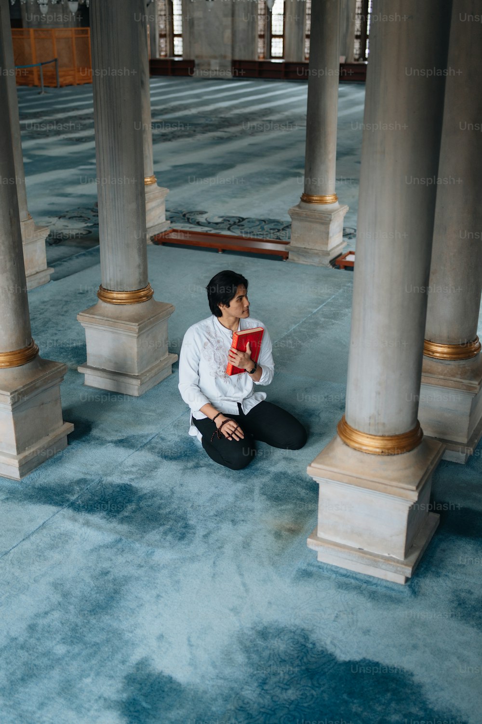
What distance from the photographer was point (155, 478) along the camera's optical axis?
15.7ft

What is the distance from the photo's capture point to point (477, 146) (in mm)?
4469

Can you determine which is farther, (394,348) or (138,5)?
(138,5)

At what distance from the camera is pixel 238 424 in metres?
5.00

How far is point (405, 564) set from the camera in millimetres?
3861

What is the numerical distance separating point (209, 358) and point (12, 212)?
142cm

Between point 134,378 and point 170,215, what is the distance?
233 inches

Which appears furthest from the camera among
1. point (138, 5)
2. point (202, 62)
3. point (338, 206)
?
point (202, 62)

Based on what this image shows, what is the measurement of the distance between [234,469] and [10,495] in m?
1.33

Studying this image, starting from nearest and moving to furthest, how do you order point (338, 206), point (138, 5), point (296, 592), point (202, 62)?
point (296, 592) → point (138, 5) → point (338, 206) → point (202, 62)

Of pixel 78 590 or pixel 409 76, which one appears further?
pixel 78 590

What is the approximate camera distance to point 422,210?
11.3 feet

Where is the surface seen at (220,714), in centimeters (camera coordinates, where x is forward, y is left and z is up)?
(315, 8, -140)

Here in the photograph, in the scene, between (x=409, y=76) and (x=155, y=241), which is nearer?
(x=409, y=76)

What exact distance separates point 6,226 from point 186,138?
14.2 m

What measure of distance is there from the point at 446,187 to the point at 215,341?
163 cm

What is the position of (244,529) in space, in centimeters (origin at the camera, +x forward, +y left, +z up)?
(430, -2, -91)

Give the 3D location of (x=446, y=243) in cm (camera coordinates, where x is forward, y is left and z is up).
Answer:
(470, -121, 70)

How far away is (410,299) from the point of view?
11.8 ft

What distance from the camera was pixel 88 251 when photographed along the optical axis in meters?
9.61

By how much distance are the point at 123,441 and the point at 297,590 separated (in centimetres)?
183

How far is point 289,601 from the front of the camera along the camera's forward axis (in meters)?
3.76

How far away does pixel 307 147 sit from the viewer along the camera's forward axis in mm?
8672
